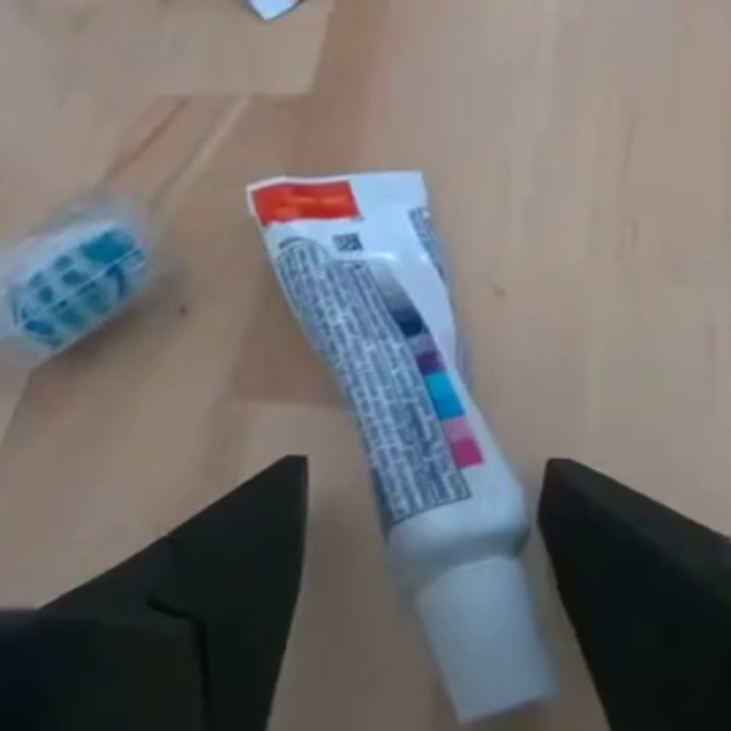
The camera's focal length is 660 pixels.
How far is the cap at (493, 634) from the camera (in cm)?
9.0
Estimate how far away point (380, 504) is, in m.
0.10
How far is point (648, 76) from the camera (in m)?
0.14
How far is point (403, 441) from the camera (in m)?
0.10
